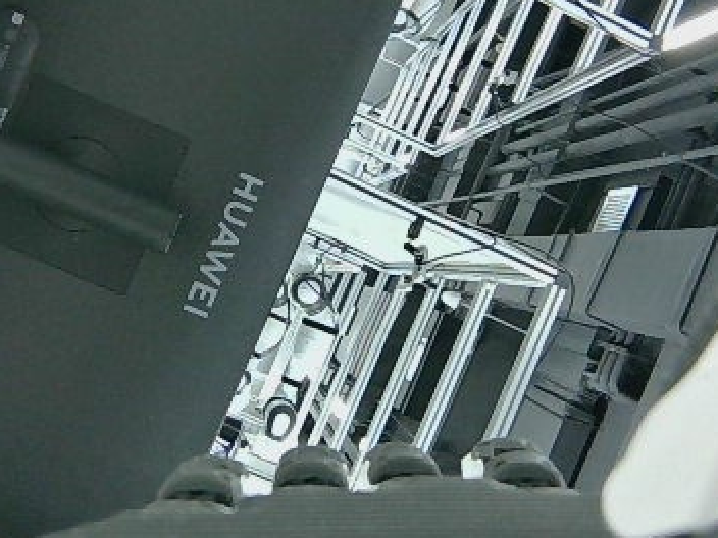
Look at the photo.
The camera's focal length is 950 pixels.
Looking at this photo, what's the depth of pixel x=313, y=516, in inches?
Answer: Approximately 4.0 in
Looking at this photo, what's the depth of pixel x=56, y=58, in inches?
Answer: Approximately 25.6 in
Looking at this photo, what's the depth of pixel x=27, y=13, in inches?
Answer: Approximately 25.6 in
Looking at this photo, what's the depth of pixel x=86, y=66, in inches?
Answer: Approximately 25.7 in
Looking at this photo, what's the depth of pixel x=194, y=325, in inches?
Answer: Approximately 26.1 in
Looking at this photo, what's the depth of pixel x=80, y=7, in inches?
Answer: Approximately 25.6 in
